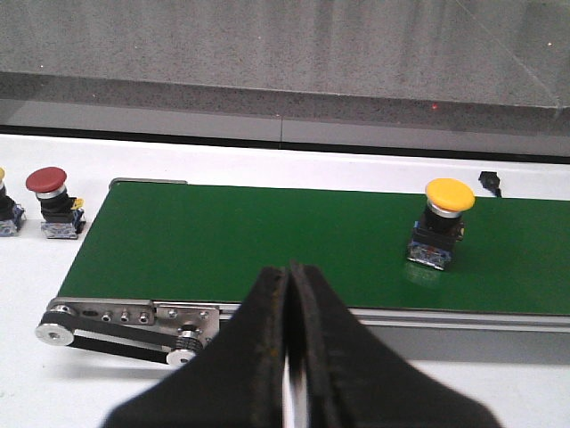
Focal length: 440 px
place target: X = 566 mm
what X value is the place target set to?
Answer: The place target is set to X = 566 mm.
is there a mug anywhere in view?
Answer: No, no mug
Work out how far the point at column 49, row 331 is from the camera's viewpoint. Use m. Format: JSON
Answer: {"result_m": 0.323}
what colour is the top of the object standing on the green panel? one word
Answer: Yellow
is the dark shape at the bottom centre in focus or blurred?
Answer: Blurred, out of focus
